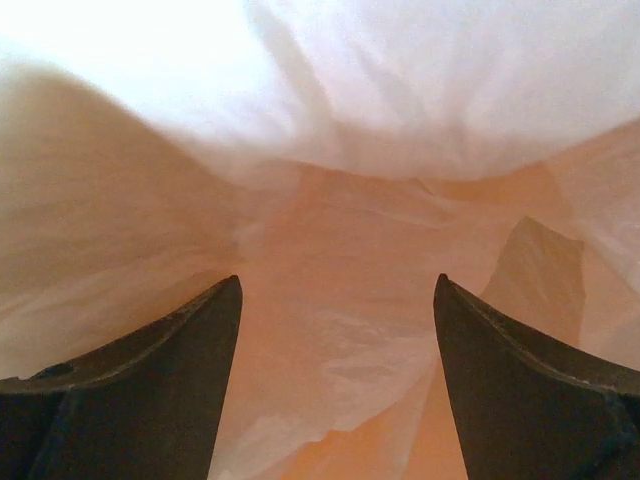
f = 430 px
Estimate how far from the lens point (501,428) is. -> approx. 8.8 centimeters
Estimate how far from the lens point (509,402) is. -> approx. 8.4 centimeters
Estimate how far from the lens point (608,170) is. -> approx. 21.3 centimeters
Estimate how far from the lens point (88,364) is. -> approx. 8.1 centimeters
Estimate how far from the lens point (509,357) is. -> approx. 8.5 centimeters
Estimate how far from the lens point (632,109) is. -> approx. 20.1 centimeters
